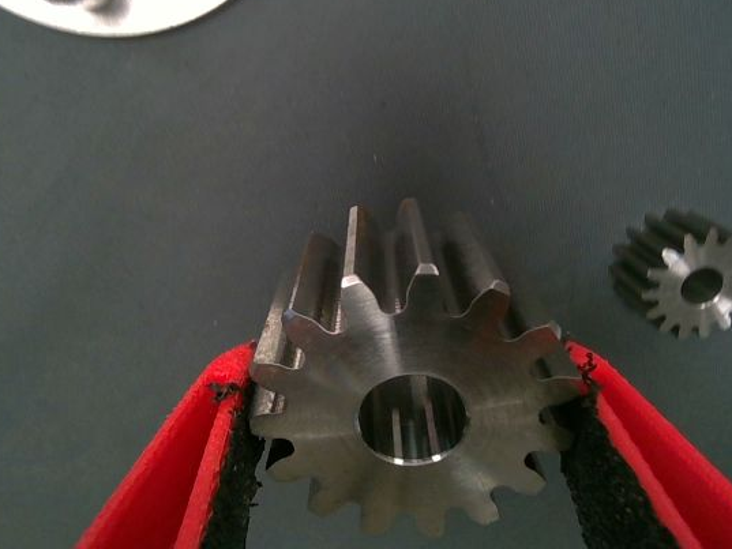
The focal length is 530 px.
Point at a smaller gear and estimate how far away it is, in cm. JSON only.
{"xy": [686, 270], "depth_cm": 18.0}
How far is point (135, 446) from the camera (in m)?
0.220
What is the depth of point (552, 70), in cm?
18.2
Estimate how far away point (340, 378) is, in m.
0.075
